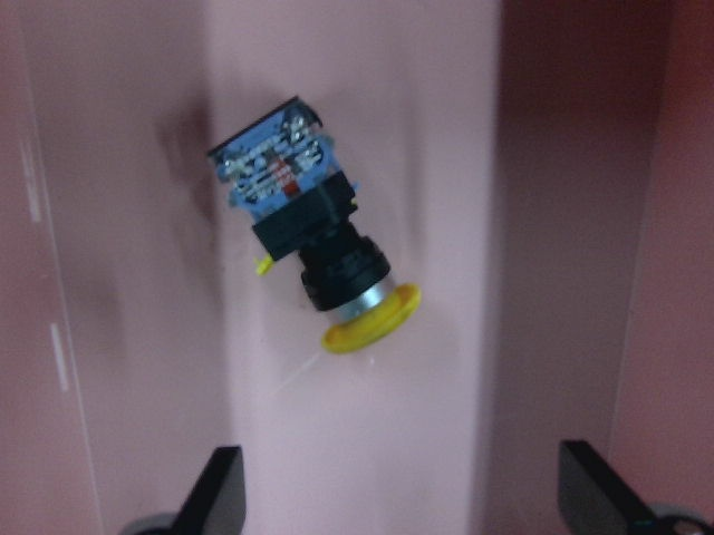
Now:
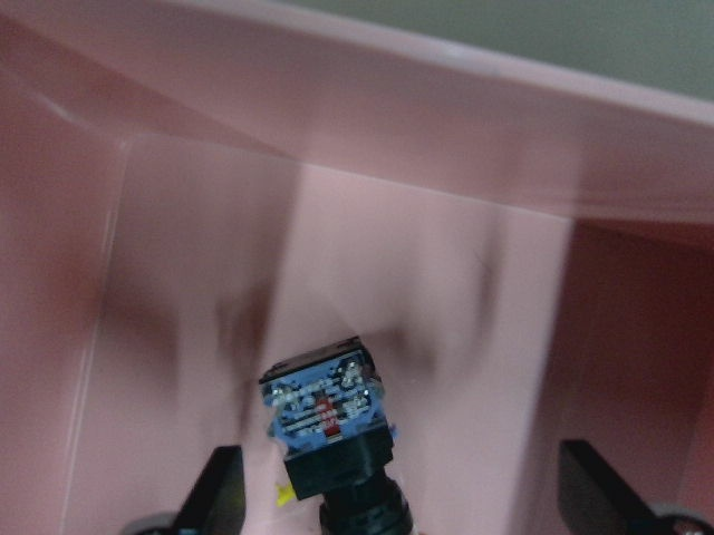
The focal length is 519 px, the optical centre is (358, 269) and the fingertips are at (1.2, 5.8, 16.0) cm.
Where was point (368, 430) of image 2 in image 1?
[326, 179]
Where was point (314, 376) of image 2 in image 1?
[260, 136]
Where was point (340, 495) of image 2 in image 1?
[315, 252]
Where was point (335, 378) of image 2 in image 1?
[281, 134]
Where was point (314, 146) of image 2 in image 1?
out of view
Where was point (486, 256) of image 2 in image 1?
out of view
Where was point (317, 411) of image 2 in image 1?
[271, 171]
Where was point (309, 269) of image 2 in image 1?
[236, 49]
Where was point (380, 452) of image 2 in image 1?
[342, 200]
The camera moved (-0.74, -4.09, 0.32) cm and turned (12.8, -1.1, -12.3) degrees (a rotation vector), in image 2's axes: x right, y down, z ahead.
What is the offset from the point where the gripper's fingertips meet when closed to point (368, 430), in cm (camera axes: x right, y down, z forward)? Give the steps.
In image 1: (326, 179)
Lens distortion: small
With the camera's turn undone = (326, 179) rotated by (-12.8, 1.1, 12.3) degrees = (344, 291)
Parallax in y = 291 − 430 = -139 px
Pixels from centre = 291 − 269 = 22 px
Depth = (focal length × move down − pixels from centre × move ahead) ÷ parallax = (519 × (-4.09) − 22 × 0.32) ÷ (-139) = (-2122.71 − 7.04) ÷ (-139) = -2129.75 ÷ (-139) = 15.3 cm
Right of the camera = (x − centre x) × depth ÷ focal length = (368 − 358) × 15.3 ÷ 519 = 0.3 cm
Down from the camera = (y − centre y) × depth ÷ focal length = (430 − 269) × 15.3 ÷ 519 = 4.7 cm
Offset = (right, down, depth) − fingertips = (0.3, 4.7, 15.3) − (1.2, 5.8, 16.0) = (-0.9, -1.1, -0.7) cm
Between the fingers? maybe
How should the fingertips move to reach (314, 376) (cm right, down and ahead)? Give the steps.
In image 1: (260, 136)
Lens distortion: small
With the camera's turn undone = (260, 136) rotated by (-12.8, 1.1, 12.3) degrees = (291, 238)
Parallax in y = 238 − 376 = -138 px
Pixels from centre = 238 − 269 = -31 px
Depth = (focal length × move down − pixels from centre × move ahead) ÷ parallax = (519 × (-4.09) − (-31) × 0.32) ÷ (-138) = (-2122.71 − (-9.92)) ÷ (-138) = -2112.79 ÷ (-138) = 15.3 cm
Right of the camera = (x − centre x) × depth ÷ focal length = (314 − 358) × 15.3 ÷ 519 = -1.3 cm
Down from the camera = (y − centre y) × depth ÷ focal length = (376 − 269) × 15.3 ÷ 519 = 3.2 cm
Offset = (right, down, depth) − fingertips = (-1.3, 3.2, 15.3) − (1.2, 5.8, 16.0) = (-2.5, -2.6, -0.7) cm
Between the fingers? no
